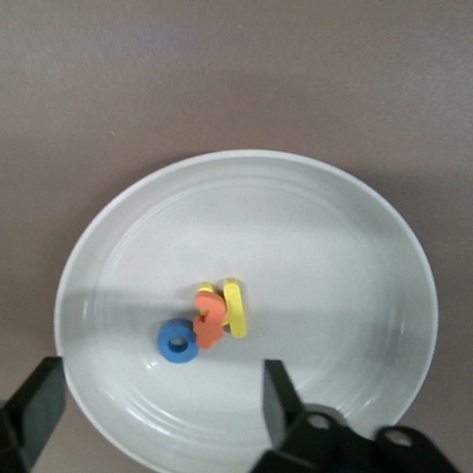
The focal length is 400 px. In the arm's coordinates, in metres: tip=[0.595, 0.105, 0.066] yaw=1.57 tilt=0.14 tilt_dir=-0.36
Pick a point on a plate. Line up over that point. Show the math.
Plate: pixel (343, 239)
Going straight down, the gripper lands at: (177, 306)
Error right in the image ≈ 0.089 m
Error up in the image ≈ 0.041 m
Image right, in the arm's axes = (cos(yaw), sin(yaw)) = (cos(1.57), sin(1.57)) = (0.001, 1.000)
Image up, in the arm's axes = (-sin(yaw), cos(yaw)) = (-1.000, 0.001)
Move = error right × image right + error up × image up = 0.089 × (0.001, 1.000) + 0.041 × (-1.000, 0.001) = (-0.041, 0.089) m
Goal = tip + move = (0.595, 0.105) + (-0.041, 0.089) = (0.554, 0.194) m
Length of the move = √((-0.041)² + 0.089²) = 0.098 m
Lined up before moving (within 0.02 m)? 0.098 ≥ 0.02, so no
